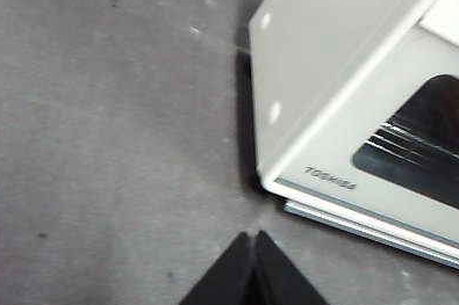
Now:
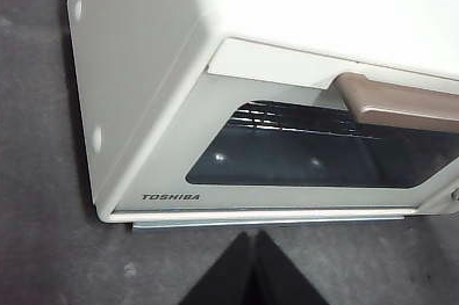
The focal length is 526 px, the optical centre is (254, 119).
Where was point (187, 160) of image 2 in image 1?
[361, 134]
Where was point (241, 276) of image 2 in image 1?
on the gripper
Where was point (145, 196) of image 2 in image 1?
[309, 169]
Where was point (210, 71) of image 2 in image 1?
[423, 23]
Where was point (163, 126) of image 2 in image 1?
[358, 81]
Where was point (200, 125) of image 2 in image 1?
[389, 91]
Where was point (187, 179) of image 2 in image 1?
[353, 159]
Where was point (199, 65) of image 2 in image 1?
[414, 15]
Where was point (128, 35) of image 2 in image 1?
[327, 17]
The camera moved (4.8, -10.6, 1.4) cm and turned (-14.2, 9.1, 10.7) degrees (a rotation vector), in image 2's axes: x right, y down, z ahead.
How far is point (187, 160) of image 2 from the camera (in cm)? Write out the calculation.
In image 1: (361, 134)
Lens distortion: small
With the camera's turn undone = (361, 134) rotated by (14.2, -9.1, -10.7) degrees = (266, -9)
Shift in y = -9 - 160 = -169 px
Pixels from centre = -9 - 119 = -128 px
Depth = (focal length * move down - pixels from centre * move ahead) / shift = (526 * (-10.6) - (-128) * 1.4) / (-169) = (-5575.6 - (-179.2)) / (-169) = -5396.4 / (-169) = 31.9 cm
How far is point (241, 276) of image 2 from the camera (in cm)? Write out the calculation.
In image 1: it moves with the camera, so can't triangulate
Estimated depth ≈ 9.9 cm
